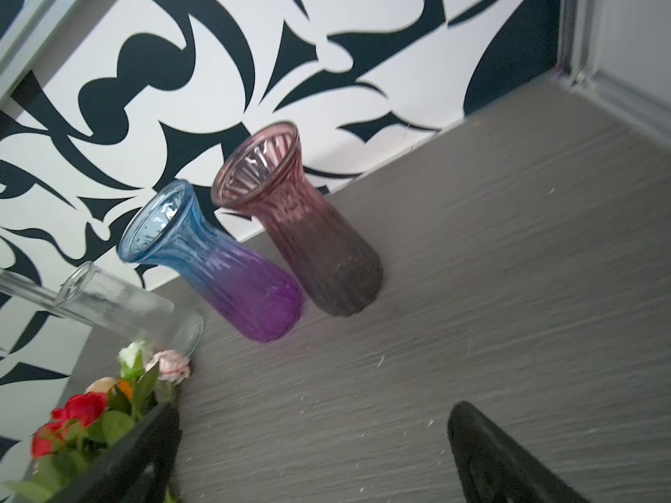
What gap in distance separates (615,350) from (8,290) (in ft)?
3.62

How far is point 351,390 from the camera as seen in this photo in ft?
1.05

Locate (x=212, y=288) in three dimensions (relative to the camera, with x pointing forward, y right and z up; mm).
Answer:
(326, -148, -42)

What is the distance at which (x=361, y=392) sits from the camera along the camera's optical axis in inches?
12.33

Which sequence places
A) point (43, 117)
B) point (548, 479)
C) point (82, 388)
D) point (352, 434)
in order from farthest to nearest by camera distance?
point (82, 388), point (43, 117), point (352, 434), point (548, 479)

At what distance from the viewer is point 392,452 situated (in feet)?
0.89

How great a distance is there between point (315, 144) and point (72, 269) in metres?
0.66

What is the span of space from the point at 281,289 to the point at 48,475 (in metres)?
0.37

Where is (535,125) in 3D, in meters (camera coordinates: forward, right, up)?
(0.401, 0.266, 0.159)

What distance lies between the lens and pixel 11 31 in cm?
32.6

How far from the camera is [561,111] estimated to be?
39.3 centimetres

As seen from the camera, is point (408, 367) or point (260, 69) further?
point (260, 69)

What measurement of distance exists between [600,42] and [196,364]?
2.415 feet

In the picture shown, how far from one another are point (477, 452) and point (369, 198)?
1.363 ft

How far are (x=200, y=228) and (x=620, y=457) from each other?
1.269ft

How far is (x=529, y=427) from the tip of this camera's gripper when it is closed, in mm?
232

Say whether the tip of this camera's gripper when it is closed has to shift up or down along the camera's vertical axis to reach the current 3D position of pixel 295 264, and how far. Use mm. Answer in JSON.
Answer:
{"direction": "up", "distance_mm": 38}

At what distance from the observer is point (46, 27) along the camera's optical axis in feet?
1.09

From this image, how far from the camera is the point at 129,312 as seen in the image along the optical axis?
1.362 feet

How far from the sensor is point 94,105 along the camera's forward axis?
42.4 centimetres

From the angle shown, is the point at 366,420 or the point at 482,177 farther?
the point at 482,177

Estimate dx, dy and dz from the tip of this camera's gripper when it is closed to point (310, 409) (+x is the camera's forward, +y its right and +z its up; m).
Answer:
(0.236, -0.022, -0.123)

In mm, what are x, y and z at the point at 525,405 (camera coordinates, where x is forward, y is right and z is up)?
(246, 157, -121)

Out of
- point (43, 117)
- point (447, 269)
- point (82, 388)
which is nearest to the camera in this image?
point (447, 269)

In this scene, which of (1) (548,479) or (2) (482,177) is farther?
(2) (482,177)

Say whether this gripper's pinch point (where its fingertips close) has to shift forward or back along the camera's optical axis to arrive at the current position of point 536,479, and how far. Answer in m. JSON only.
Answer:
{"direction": "back", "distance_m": 0.026}

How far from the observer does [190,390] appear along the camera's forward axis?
1.437 ft
